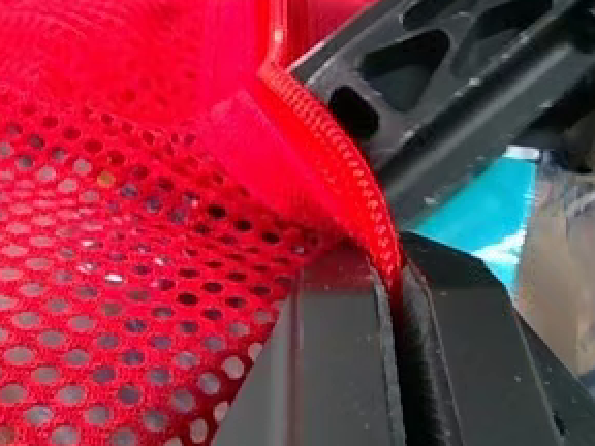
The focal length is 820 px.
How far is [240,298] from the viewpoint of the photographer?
0.360 ft

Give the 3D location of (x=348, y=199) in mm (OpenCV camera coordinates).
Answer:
(6, -3, 96)

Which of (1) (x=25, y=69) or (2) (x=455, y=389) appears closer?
(2) (x=455, y=389)

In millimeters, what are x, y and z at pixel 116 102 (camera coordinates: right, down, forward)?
(-32, -22, 145)

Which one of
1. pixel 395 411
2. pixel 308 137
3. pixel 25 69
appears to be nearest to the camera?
pixel 395 411

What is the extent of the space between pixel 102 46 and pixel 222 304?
74 millimetres

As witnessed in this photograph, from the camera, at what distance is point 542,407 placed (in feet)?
0.209

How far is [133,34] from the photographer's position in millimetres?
164

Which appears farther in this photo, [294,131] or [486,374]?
[294,131]

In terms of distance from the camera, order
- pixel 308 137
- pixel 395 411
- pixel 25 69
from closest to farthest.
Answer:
pixel 395 411 → pixel 308 137 → pixel 25 69

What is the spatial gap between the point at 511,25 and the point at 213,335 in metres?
0.055

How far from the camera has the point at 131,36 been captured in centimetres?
16.3

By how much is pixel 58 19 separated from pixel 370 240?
4.11 inches

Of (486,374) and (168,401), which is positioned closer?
(486,374)

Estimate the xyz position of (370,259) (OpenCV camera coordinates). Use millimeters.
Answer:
(8, 4, 93)

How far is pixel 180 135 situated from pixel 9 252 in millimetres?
34

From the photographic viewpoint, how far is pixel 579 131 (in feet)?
0.406

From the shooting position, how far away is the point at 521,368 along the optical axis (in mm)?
67

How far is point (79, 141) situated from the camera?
137mm

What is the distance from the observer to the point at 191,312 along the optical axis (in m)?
0.108

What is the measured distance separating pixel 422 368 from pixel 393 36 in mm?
51

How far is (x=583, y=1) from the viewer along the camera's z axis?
10.0cm

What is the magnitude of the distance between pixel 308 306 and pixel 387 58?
0.143 feet
